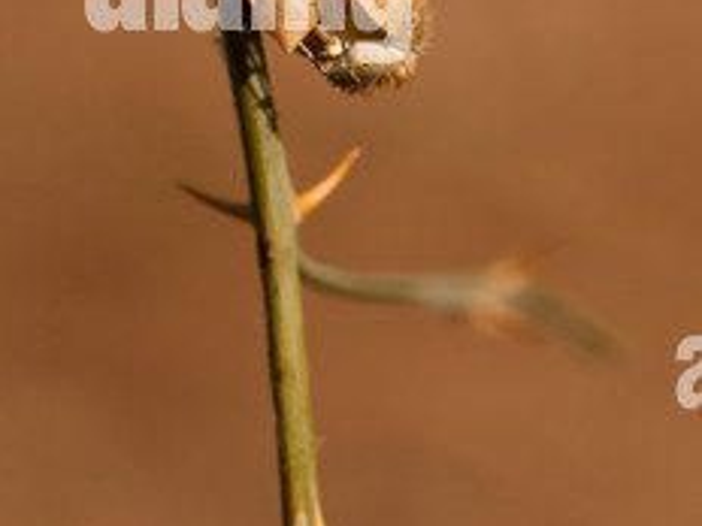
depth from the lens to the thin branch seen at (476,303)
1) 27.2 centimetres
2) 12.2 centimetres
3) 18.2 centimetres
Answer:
2
